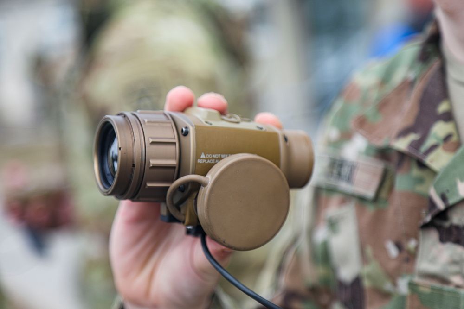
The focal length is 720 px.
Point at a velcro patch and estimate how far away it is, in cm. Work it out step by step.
Position in the image: (350, 174)
Opposite edges: (316, 171), (381, 179)
Size in pixels = sqrt((381 - 316)^2 + (179 - 171)^2) = 65 px
Physical size ≈ 5.1 cm
Distance = focal length * physical size / size in pixels = 720 * 5.1 / 65 = 56.5 cm
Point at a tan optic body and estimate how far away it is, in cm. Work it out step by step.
Position in the image: (192, 154)
Opposite edges: (93, 154), (312, 155)
Size in pixels = sqrt((312 - 93)^2 + (155 - 154)^2) = 219 px
Physical size ≈ 13.0 cm
Distance = focal length * physical size / size in pixels = 720 * 13.0 / 219 = 42.7 cm
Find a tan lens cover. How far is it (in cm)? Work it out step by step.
Position in the image: (243, 202)
Opposite edges: (222, 243), (264, 158)
Size in pixels = sqrt((264 - 222)^2 + (243 - 158)^2) = 95 px
Physical size ≈ 5.6 cm
Distance = focal length * physical size / size in pixels = 720 * 5.6 / 95 = 42.4 cm
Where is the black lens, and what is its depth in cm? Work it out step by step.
Position in the image: (107, 155)
Opposite edges: (107, 188), (108, 122)
Size in pixels = sqrt((108 - 107)^2 + (188 - 122)^2) = 66 px
Physical size ≈ 4.1 cm
Distance = focal length * physical size / size in pixels = 720 * 4.1 / 66 = 44.7 cm
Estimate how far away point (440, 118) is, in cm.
50.7
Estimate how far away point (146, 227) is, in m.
0.496
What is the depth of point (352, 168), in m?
0.563
